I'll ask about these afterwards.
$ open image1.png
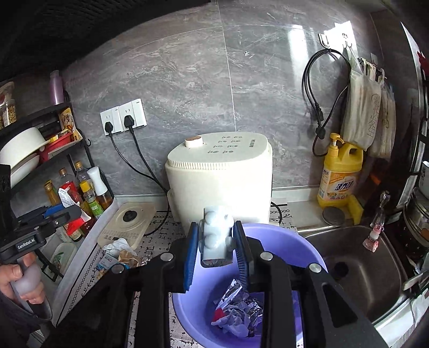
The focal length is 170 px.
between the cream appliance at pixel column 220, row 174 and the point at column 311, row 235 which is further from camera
The point at column 311, row 235
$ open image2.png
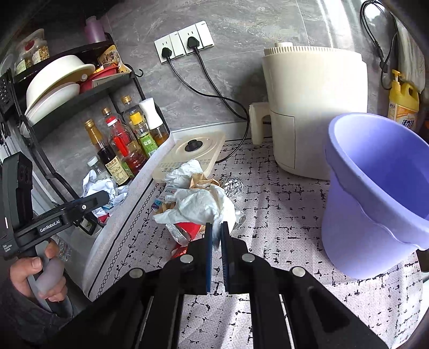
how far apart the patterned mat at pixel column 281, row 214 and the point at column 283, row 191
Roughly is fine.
Roughly 6 centimeters
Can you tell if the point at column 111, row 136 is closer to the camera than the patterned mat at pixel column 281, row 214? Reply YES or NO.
NO
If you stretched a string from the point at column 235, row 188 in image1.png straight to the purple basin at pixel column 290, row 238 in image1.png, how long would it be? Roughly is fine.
Roughly 11 centimeters
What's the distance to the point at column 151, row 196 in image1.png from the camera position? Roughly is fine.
Roughly 58 centimeters
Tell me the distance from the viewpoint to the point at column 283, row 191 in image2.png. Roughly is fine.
Roughly 30 centimeters
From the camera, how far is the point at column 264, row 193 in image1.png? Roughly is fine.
Roughly 28 centimeters
